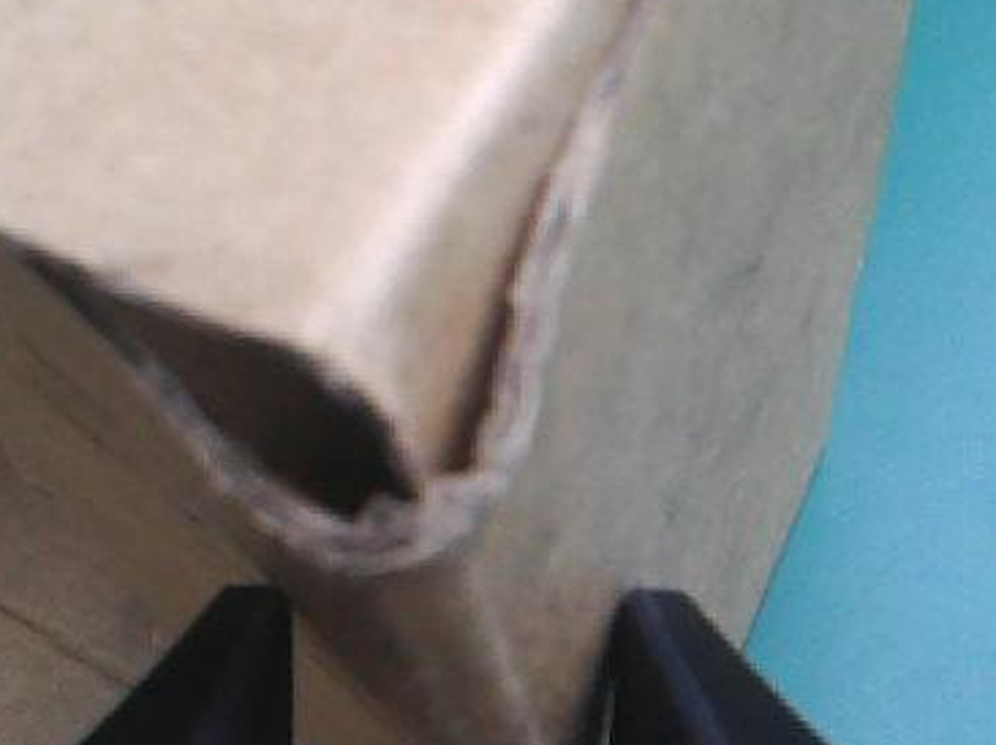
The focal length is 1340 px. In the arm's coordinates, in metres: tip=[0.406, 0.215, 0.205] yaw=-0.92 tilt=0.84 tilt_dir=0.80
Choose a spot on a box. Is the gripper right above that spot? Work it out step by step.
Box: at (346, 137)
Spot straight below the gripper: (452, 684)
Offset right in the picture ≈ 0.006 m (as if seen from straight overhead; perspective puts the point's pixel left of the landing spot)
Offset up in the picture ≈ 0.008 m
Picture right, in the arm's axes = (cos(yaw), sin(yaw)) = (cos(-0.92), sin(-0.92)) = (0.606, -0.796)
Picture up, in the arm's axes = (-sin(yaw), cos(yaw)) = (0.796, 0.606)
Move = offset right × picture right + offset up × picture up = 0.006 × (0.606, -0.796) + 0.008 × (0.796, 0.606) = (0.010, 0.000) m
Goal = tip + move = (0.406, 0.215) + (0.010, 0.000) = (0.416, 0.215) m
Distance to move = √(0.010² + 0.000²) = 0.010 m
Lined up (within 0.02 m)? 0.010 < 0.02, so yes
